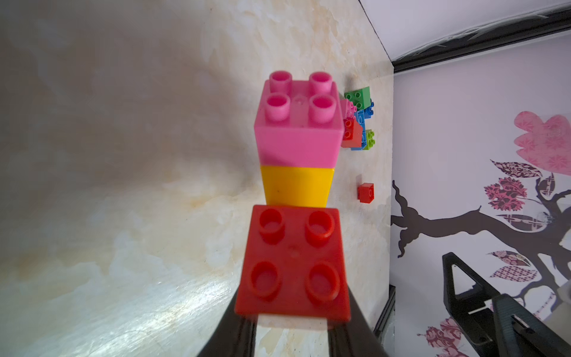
In camera coordinates, the pink lego brick at x=298, y=127 has a depth of 6.8 cm.
The span of the pink lego brick at x=298, y=127 from edge to edge is 3.0 cm.
